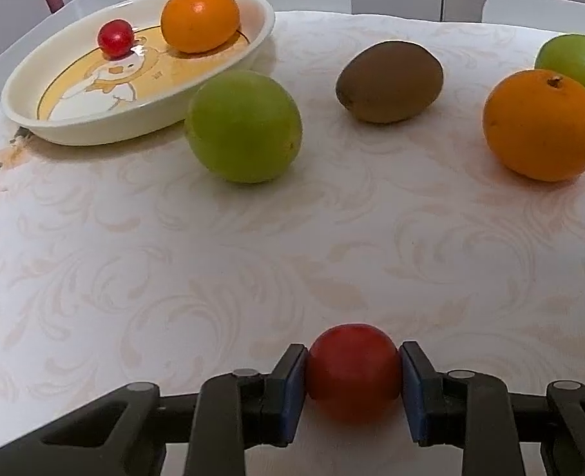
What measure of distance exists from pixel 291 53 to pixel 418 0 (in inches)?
38.59

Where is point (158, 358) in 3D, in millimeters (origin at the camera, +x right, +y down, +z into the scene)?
(-53, 46, 178)

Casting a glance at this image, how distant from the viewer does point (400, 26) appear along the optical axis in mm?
336

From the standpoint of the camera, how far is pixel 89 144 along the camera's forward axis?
0.260m

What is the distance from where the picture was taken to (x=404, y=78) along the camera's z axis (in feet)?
0.784

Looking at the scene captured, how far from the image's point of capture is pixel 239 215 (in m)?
0.223

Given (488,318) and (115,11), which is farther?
(115,11)

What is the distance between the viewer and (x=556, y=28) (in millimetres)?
308

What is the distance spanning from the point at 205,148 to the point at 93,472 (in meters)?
0.168

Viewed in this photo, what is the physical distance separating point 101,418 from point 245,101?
0.506 ft

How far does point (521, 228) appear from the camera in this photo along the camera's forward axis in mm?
197

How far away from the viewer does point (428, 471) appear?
0.451 feet

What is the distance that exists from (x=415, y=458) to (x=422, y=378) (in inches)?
1.99

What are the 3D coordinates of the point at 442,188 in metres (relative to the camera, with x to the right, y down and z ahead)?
(0.071, -0.024, 0.220)

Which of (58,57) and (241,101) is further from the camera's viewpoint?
(58,57)

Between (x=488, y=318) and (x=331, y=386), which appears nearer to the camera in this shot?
(x=331, y=386)

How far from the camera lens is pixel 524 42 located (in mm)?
311

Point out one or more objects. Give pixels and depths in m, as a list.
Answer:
- tablecloth (297, 239): 0.208 m
- red fruit (354, 371): 0.133 m
- dish (59, 123): 0.240 m
